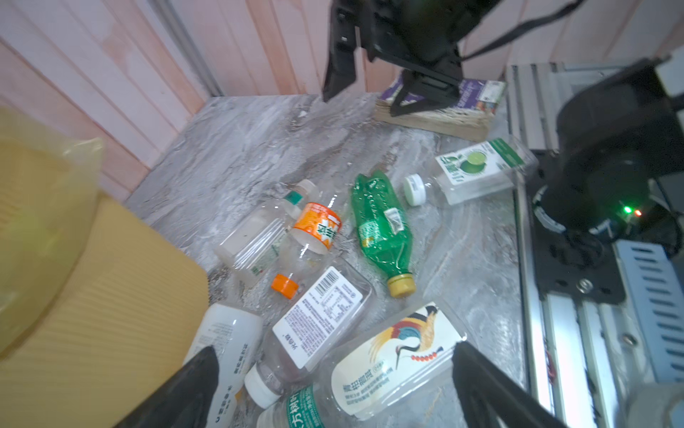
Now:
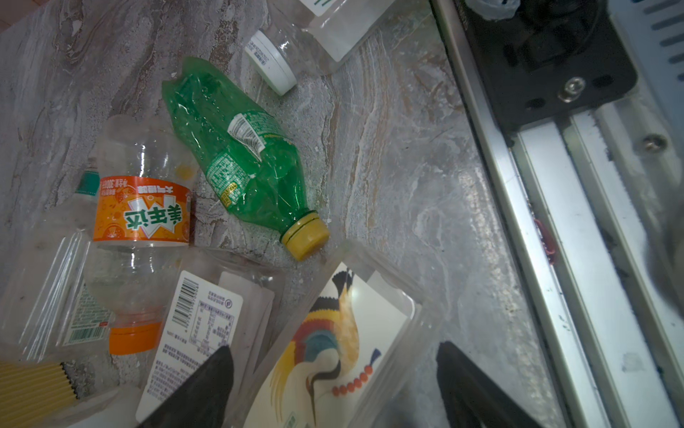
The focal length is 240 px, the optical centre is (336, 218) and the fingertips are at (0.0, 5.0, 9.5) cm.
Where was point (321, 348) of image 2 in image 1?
[409, 335]
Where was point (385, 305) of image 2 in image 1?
[452, 329]
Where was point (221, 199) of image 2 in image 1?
[362, 241]
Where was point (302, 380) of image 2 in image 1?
[393, 346]
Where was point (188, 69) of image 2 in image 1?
[376, 174]
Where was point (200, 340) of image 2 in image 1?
[328, 306]
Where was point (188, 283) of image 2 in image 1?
[332, 273]
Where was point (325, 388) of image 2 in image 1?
[407, 354]
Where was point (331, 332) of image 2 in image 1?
[418, 330]
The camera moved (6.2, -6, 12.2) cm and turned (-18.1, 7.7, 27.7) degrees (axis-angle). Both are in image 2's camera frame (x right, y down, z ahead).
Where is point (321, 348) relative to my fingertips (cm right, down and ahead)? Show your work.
In image 1: (409, 335)
Lens distortion: small
Without the rotation = (409, 335) rotated by (18.1, -7.7, -27.7) degrees = (396, 217)
Disparity in y = 217 - 348 = -131 px
Pixels from centre = 217 - 218 = -1 px
Depth = (focal length · move down - pixels from centre · move ahead) / disparity = (240 · (-6) - (-1) · 12.2) / (-131) = (-1440 - (-12.2)) / (-131) = -1427.8 / (-131) = 10.9 cm
Right of the camera ≈ -0.7 cm
Down from the camera ≈ 5.5 cm
Offset = (right, down, depth) - fingertips = (-0.7, 5.5, 10.9) - (0.0, 5.0, 9.5) = (-0.7, 0.5, 1.4) cm
Would the fingertips close on that exact spot? maybe
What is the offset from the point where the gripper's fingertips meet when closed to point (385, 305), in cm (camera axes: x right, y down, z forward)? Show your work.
In image 1: (452, 329)
Lens distortion: small
Without the rotation = (452, 329) rotated by (18.1, -7.7, -27.7) degrees = (427, 195)
Disparity in y = 195 - 305 = -110 px
Pixels from centre = 195 - 218 = -23 px
Depth = (focal length · move down - pixels from centre · move ahead) / disparity = (240 · (-6) - (-23) · 12.2) / (-110) = (-1440 - (-280.6)) / (-110) = -1159.4 / (-110) = 10.5 cm
Right of the camera ≈ 2.1 cm
Down from the camera ≈ 3.6 cm
Offset = (right, down, depth) - fingertips = (2.1, 3.6, 10.5) - (0.0, 5.0, 9.5) = (2.1, -1.4, 1.0) cm
Would the fingertips close on that exact spot? no
